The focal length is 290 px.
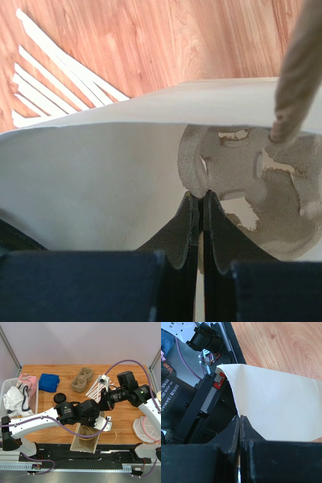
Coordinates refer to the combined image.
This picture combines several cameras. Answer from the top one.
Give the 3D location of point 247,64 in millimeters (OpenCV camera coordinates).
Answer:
(100, -112, 326)

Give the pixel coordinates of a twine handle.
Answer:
[310,60]

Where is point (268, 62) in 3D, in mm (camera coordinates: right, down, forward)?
(121, -111, 312)

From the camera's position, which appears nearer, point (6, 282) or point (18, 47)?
point (6, 282)

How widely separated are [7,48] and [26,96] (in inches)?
3.41

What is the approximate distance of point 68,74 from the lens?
48.7cm

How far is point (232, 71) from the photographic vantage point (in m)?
0.338

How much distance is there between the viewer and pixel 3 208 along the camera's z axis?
0.282 feet

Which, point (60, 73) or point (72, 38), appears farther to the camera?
point (60, 73)

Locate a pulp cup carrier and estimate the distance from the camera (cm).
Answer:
(289, 181), 15.5 cm

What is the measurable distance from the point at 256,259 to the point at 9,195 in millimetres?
70

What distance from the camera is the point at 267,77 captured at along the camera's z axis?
0.316 meters

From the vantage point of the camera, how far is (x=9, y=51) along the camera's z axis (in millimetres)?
552

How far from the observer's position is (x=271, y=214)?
16.1 cm

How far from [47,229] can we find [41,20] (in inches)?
18.83

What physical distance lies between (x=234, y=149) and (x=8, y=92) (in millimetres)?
559

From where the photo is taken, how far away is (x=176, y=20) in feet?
1.180

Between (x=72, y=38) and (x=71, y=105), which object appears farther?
(x=71, y=105)

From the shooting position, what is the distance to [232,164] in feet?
0.501
